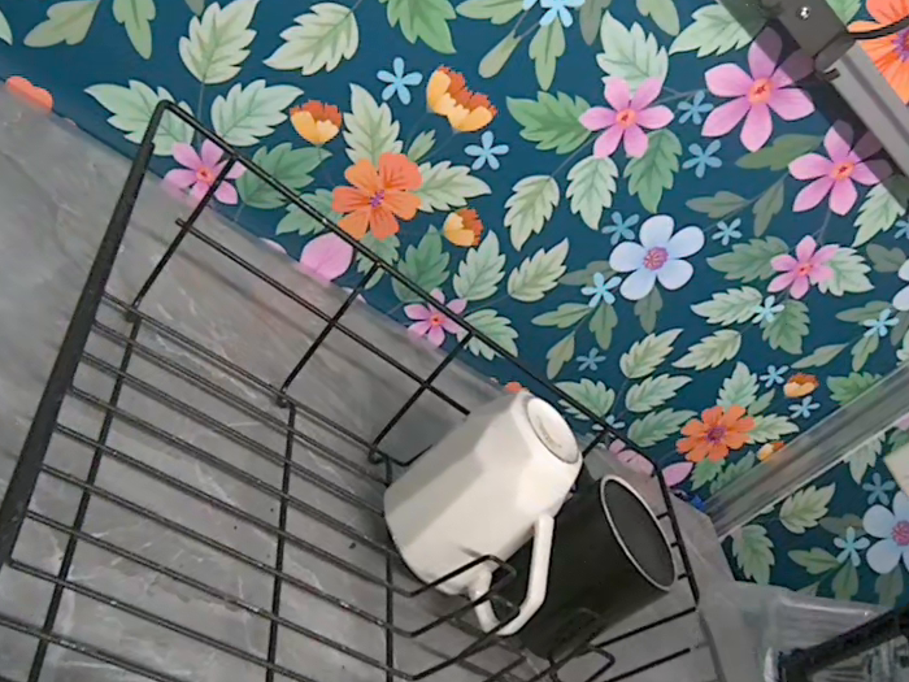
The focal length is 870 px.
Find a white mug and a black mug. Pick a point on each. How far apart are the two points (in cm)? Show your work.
White mug: pixel (478, 496), depth ≈ 51.6 cm
Black mug: pixel (608, 577), depth ≈ 54.6 cm
Gap in the image plane ≈ 9.8 cm
Depth gap = 54.6 - 51.6 = 3.0 cm
Straight-line distance = sqrt(gap in the image plane^2 + depth gap^2) = sqrt(9.8^2 + 3.0^2) = 10.2 cm
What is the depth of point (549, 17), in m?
0.653
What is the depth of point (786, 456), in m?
1.020
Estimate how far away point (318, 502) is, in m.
0.563
